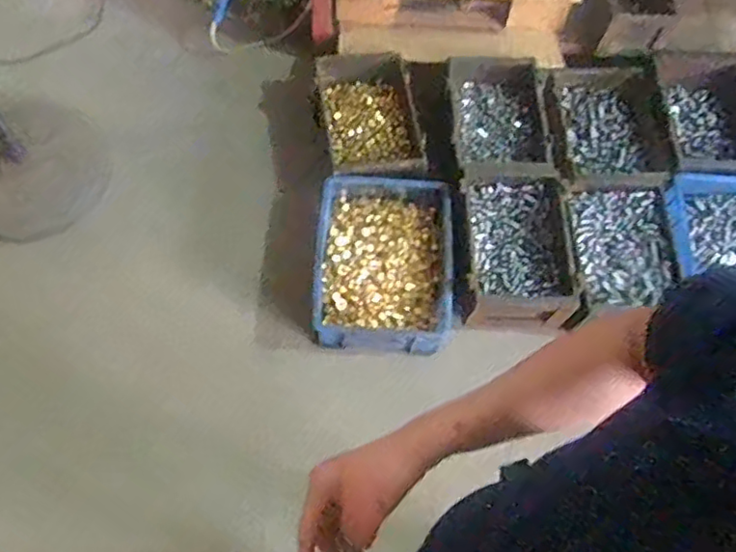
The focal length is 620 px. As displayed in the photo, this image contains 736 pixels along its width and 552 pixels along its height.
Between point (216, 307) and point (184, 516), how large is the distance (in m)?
0.493

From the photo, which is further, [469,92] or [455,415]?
[469,92]

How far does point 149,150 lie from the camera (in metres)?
1.716

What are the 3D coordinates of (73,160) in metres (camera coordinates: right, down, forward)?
(-0.799, -0.313, 1.659)

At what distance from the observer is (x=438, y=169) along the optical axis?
5.272 feet

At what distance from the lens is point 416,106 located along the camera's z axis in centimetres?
169.6

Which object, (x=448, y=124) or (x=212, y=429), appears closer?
(x=212, y=429)

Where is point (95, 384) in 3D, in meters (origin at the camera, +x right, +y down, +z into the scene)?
(-0.656, 0.261, 1.470)

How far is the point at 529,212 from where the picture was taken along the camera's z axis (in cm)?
160.4

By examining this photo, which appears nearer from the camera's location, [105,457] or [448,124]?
[105,457]

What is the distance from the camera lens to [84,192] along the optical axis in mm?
1677

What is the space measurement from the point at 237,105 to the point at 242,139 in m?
0.094

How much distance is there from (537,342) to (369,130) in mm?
712

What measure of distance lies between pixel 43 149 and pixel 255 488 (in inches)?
41.02

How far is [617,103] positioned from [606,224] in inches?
17.13

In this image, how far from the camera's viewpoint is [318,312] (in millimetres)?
1527

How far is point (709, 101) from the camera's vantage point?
1858 mm

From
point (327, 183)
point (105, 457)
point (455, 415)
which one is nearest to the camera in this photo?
point (455, 415)

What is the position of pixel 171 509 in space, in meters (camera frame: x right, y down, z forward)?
(-0.458, 0.542, 1.427)

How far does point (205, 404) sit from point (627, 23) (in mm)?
1547

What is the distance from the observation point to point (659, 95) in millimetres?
1808

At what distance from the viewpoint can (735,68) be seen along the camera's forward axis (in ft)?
6.376

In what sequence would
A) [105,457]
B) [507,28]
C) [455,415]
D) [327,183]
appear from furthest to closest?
1. [507,28]
2. [327,183]
3. [105,457]
4. [455,415]
